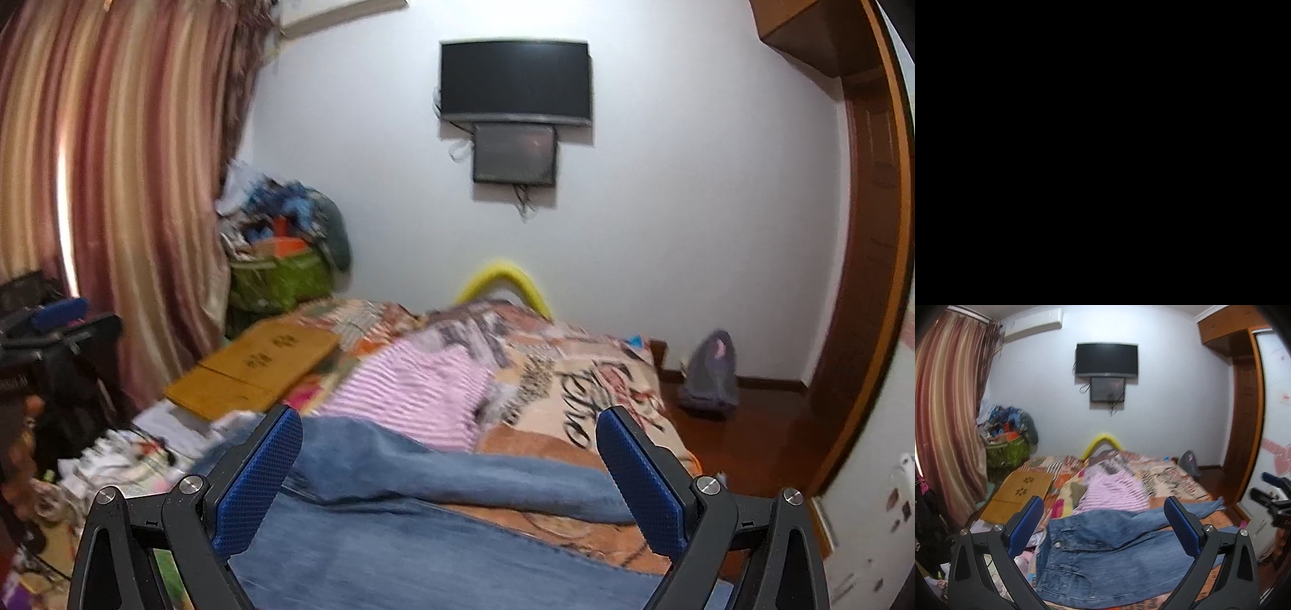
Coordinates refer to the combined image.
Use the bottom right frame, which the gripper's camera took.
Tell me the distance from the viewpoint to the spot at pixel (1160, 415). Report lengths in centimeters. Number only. 170.8
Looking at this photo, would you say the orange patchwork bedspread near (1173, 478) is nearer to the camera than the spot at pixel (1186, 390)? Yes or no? Yes
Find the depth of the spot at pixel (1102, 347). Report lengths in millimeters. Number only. 1332
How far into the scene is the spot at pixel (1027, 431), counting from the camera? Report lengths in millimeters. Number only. 1569
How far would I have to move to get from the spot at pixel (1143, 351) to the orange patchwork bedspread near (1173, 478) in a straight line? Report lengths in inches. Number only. 61.9
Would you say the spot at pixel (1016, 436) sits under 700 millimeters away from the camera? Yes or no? No
